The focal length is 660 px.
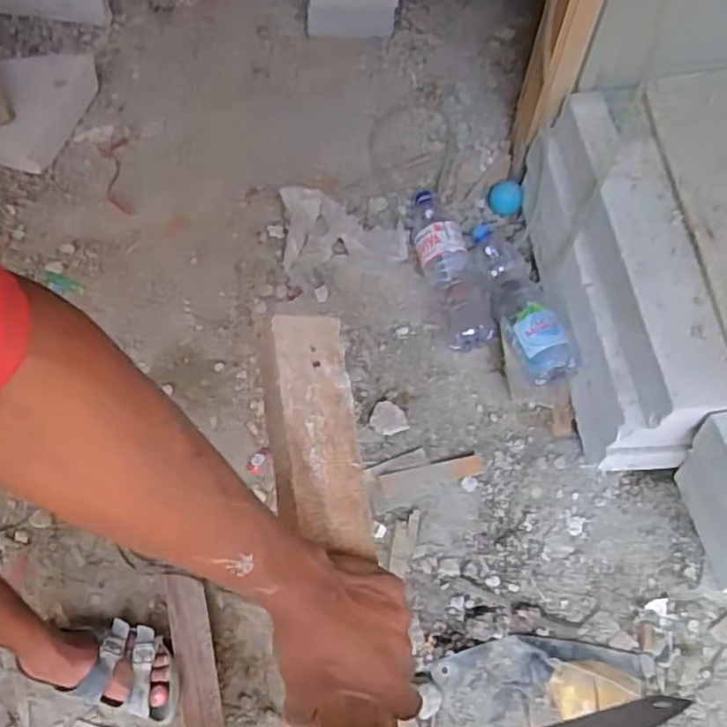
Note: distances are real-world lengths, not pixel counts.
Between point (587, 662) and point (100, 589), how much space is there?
74.4cm

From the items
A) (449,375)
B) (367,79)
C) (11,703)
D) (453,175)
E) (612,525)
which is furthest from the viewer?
(367,79)

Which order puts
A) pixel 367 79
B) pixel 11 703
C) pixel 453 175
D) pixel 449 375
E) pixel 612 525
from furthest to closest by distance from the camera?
pixel 367 79 > pixel 453 175 > pixel 449 375 > pixel 612 525 > pixel 11 703

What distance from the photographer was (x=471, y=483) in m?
1.10

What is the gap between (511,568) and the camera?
1.04m

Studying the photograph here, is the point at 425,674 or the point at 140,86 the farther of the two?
the point at 140,86

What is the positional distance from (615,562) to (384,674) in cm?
75.6

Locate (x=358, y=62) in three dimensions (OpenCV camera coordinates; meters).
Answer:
(-0.019, -0.684, 1.600)

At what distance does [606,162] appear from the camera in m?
1.12

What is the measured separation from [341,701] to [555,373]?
2.652 ft

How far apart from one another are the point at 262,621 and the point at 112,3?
157.0 centimetres

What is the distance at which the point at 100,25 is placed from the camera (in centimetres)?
167.4

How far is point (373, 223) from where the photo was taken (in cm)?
135.7

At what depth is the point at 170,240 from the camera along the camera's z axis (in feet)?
4.45

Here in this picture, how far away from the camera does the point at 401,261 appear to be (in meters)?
1.32

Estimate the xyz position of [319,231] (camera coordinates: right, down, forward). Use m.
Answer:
(-0.089, -0.250, 1.307)

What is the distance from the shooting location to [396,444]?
1.14m

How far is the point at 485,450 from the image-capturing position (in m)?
1.14

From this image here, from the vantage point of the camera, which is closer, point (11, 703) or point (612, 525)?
point (11, 703)

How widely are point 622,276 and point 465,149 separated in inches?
21.08

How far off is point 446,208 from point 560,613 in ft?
2.62

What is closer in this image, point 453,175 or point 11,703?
point 11,703

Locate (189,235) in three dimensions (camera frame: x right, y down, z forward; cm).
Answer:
(-35.8, -25.8, 135.5)
